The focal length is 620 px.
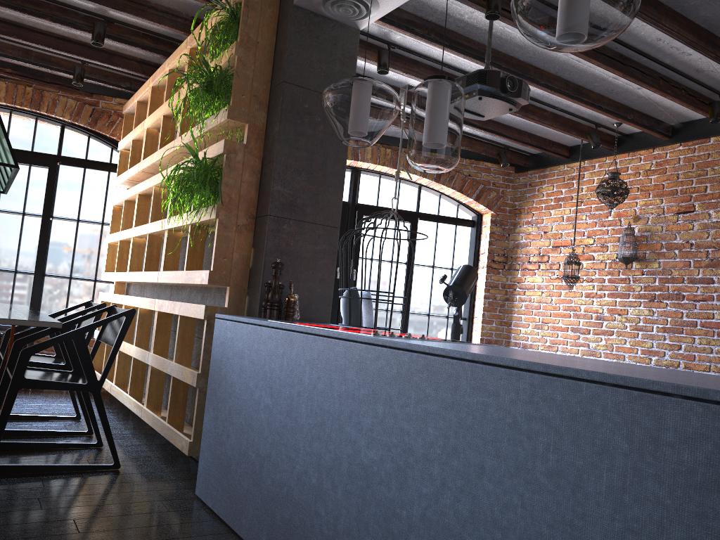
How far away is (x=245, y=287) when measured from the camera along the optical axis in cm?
314

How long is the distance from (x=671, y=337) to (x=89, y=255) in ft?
133

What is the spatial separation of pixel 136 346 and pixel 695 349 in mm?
4153

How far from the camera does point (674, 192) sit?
513cm

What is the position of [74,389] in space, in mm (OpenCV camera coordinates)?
(-1400, 564, 3053)

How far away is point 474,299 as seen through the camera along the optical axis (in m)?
6.73

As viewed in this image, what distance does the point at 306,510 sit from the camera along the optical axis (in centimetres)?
199

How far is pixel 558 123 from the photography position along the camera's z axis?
5.19m

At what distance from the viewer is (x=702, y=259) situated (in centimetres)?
487

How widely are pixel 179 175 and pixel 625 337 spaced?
4011 mm

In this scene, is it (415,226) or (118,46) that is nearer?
(118,46)

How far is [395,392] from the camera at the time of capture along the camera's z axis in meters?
1.66

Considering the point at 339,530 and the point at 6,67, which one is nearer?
the point at 339,530

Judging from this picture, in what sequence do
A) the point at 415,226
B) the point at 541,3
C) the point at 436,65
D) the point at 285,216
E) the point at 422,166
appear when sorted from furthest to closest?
the point at 415,226 > the point at 436,65 > the point at 285,216 > the point at 422,166 > the point at 541,3

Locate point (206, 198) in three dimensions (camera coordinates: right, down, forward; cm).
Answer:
(-78, -38, 315)

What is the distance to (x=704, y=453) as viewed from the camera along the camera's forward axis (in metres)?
0.97

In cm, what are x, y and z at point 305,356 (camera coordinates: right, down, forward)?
(-18, 28, 211)

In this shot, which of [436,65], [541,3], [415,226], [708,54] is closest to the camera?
[541,3]

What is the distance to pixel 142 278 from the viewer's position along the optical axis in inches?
164

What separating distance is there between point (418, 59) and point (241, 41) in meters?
1.64

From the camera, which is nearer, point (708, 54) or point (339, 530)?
point (339, 530)

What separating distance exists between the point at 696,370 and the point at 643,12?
2.85 m

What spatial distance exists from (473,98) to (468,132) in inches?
97.6
